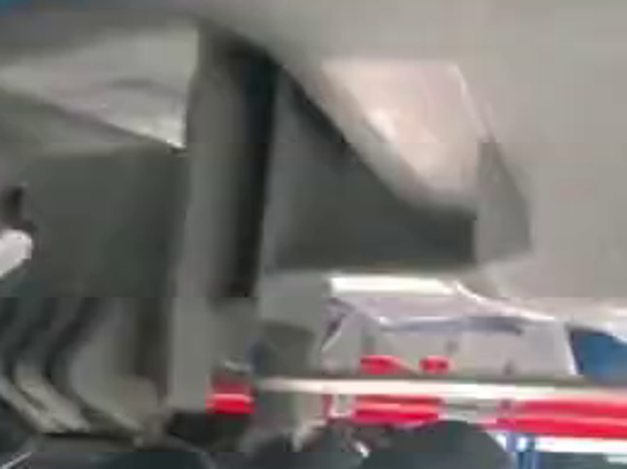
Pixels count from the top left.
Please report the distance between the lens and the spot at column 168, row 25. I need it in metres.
0.122 m
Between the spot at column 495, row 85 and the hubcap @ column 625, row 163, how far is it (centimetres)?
1.6 cm
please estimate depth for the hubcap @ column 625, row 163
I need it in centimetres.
11.7 cm
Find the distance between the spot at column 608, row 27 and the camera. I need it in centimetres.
11.1 cm
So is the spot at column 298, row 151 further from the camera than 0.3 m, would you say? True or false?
False
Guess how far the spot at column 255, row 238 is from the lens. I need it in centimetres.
11.6 cm
